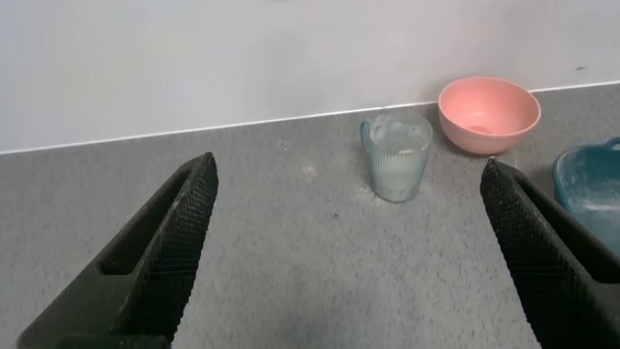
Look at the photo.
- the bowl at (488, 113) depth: 58.2 cm
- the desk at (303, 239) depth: 49.7 cm
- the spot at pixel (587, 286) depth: 7.1 cm
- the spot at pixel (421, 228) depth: 48.6 cm
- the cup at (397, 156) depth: 45.1 cm
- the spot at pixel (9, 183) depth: 64.5 cm
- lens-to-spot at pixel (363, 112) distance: 67.1 cm
